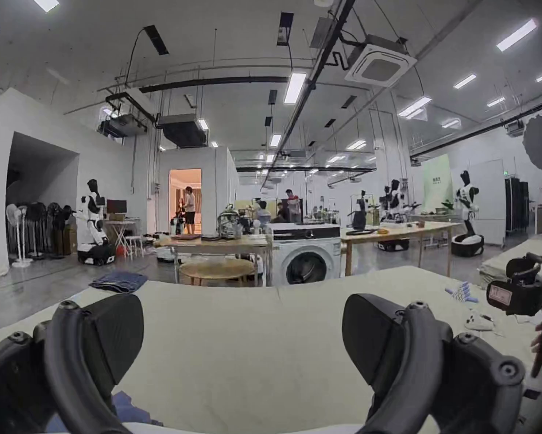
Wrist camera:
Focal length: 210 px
Is the surface at (247, 88) located more distant from the camera compared to the surface at (291, 73)? Return a boolean.

true

Is the surface at (155, 188) located more distant from the camera compared to the surface at (76, 140)? Return a boolean.

true

Is the surface at (157, 266) located more distant from the camera compared to the surface at (123, 139)? Return a boolean.

false

distance camera the surface at (412, 250)
Report lengths in cm.

393 cm

Now find how far the surface at (155, 188) is from the surface at (247, 88). Report lengths in cm.

469 cm

